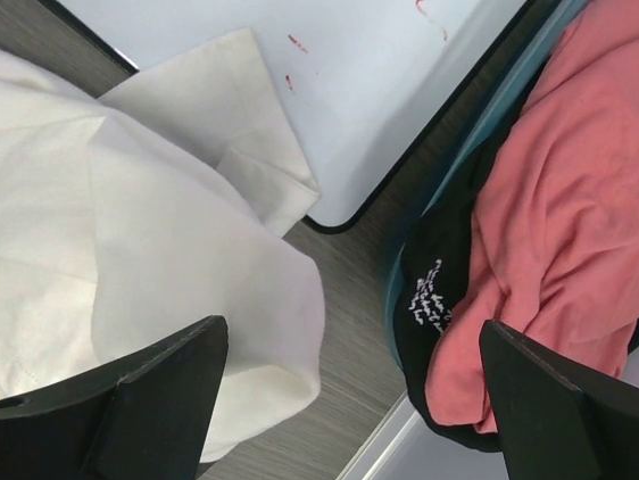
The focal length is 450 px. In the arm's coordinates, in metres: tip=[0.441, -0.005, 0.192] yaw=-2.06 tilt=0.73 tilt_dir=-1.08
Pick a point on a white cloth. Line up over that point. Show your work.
White cloth: at (126, 241)
Spot straight below the gripper: (313, 294)
Error right in the image ≈ -0.065 m
Error up in the image ≈ 0.024 m
Image right, in the arm's axes = (cos(yaw), sin(yaw)) = (cos(-2.06), sin(-2.06)) = (-0.470, -0.883)
Image up, in the arm's axes = (-sin(yaw), cos(yaw)) = (0.883, -0.470)
Move = error right × image right + error up × image up = -0.065 × (-0.470, -0.883) + 0.024 × (0.883, -0.470) = (0.052, 0.046) m
Target = tip + move = (0.441, -0.005) + (0.052, 0.046) = (0.493, 0.041) m
Distance to move = √(0.052² + 0.046²) = 0.069 m
Lined up before moving (within 0.02 m)? 0.069 ≥ 0.02, so no
